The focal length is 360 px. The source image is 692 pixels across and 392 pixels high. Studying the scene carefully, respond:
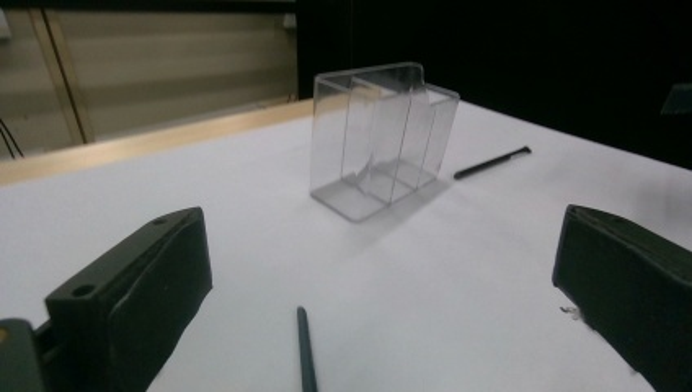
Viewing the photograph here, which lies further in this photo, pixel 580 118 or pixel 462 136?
pixel 580 118

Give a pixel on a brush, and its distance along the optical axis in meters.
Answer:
[304,350], 0.181 meters

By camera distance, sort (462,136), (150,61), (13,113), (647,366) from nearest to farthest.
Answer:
(647,366) → (462,136) → (13,113) → (150,61)

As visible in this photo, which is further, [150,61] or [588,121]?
[150,61]

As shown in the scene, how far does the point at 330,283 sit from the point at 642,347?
0.179 metres

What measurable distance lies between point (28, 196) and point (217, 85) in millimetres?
1359

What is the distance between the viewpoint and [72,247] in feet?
0.754

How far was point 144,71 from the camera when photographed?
129.7 centimetres

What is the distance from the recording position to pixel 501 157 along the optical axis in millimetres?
406

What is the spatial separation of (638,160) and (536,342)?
0.385m

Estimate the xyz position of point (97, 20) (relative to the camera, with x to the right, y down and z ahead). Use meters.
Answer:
(-0.812, -0.572, 1.143)

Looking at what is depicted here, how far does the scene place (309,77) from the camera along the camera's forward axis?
4.651 feet

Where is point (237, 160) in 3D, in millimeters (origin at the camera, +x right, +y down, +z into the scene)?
(-108, -35, 350)

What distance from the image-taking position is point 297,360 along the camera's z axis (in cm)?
18.0

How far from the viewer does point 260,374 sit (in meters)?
0.172

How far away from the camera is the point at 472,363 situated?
7.40 inches

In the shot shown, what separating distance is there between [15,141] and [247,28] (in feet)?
2.952

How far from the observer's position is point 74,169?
34.1cm
